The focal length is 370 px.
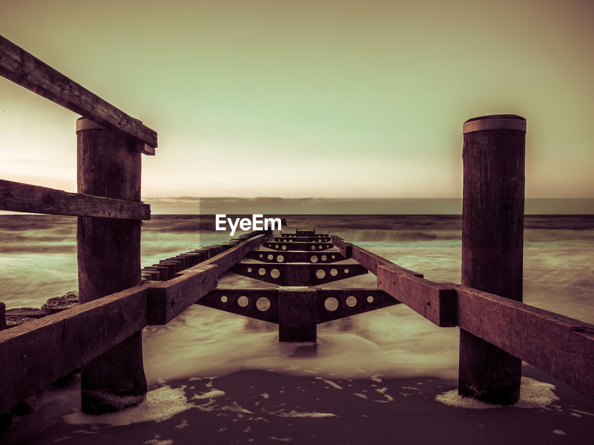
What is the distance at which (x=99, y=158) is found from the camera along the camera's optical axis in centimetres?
273

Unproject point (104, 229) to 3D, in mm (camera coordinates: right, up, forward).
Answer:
(-1414, -51, 2740)

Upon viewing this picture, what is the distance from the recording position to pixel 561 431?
273 cm

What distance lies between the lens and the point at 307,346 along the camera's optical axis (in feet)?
14.4

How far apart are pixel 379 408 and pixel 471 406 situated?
0.73 m

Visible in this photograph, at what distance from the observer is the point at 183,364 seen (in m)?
4.38

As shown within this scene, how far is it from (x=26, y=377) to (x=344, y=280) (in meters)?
10.2

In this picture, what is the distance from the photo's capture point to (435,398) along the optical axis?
3292 millimetres

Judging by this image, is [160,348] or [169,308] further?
[160,348]

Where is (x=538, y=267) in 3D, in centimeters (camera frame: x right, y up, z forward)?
(957, -178, 1460)

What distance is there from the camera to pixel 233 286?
9520 millimetres

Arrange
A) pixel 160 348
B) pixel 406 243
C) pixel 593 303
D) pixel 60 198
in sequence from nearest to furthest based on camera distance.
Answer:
1. pixel 60 198
2. pixel 160 348
3. pixel 593 303
4. pixel 406 243

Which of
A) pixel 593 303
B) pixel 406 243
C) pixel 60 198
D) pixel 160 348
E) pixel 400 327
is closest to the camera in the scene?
pixel 60 198

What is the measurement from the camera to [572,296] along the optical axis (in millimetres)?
10212

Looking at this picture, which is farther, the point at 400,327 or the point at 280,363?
the point at 400,327

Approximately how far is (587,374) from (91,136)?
3156 mm

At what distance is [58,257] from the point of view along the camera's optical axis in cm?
2221

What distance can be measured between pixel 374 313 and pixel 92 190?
236 inches

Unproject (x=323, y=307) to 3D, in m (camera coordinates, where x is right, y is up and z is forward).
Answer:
(0.30, -0.98, 4.29)

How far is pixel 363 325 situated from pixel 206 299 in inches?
126

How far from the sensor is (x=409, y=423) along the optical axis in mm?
2908

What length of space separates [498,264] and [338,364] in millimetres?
2175
